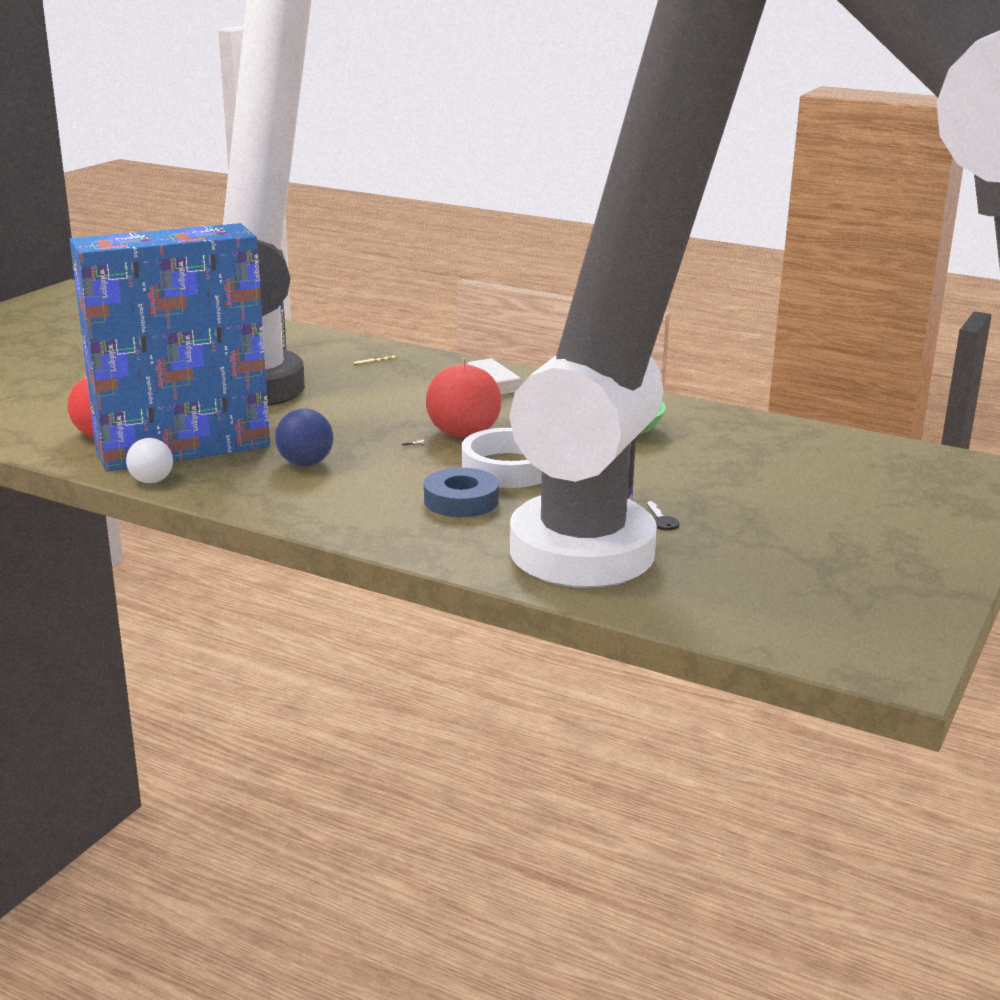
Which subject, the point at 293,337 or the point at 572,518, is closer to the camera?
the point at 572,518

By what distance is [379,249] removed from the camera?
5.645 m

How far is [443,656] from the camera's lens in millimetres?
2778

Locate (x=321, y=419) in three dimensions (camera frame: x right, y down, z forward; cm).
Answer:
(-17.3, -7.8, 132.8)

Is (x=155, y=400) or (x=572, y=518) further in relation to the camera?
(x=155, y=400)

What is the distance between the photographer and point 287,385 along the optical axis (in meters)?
1.496

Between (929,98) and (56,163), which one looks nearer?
(56,163)

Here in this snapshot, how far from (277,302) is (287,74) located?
23.2 centimetres

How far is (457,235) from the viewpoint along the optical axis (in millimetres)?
5868

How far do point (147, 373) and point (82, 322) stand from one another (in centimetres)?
7.7

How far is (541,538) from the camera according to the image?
1134 mm

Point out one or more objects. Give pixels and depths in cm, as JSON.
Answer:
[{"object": "ball", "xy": [149, 460], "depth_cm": 128.2}]

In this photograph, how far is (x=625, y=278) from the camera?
3.378 feet

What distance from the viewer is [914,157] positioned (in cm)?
337.3

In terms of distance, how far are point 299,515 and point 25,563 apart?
880 mm

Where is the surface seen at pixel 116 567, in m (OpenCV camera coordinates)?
(-0.869, 0.153, 3.108)

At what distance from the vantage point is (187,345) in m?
1.314

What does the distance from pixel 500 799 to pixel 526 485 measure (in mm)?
1175
